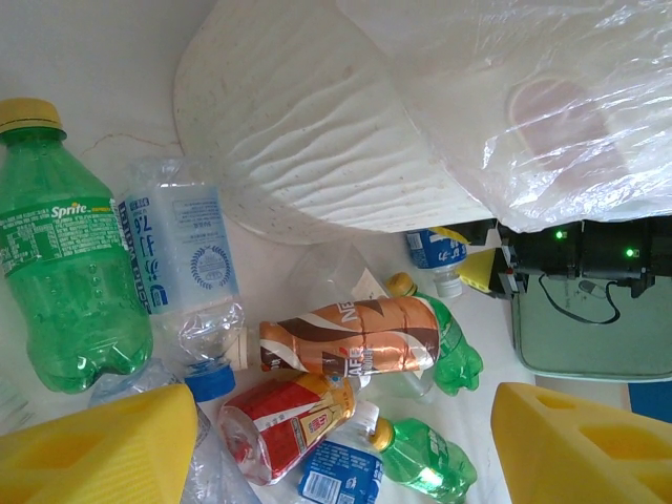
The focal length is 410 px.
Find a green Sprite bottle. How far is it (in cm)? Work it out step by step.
Location: (66, 265)
Edges: (18, 98), (99, 375)
Size in pixels = sqrt((99 - 18)^2 + (375 - 98)^2) = 289 px
Physical size: about 15.5 cm
Depth = focal length * physical size / size in pixels = 410 * 15.5 / 289 = 22.0 cm
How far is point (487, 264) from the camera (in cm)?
49.6
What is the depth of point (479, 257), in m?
0.503
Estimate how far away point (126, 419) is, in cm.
7.4
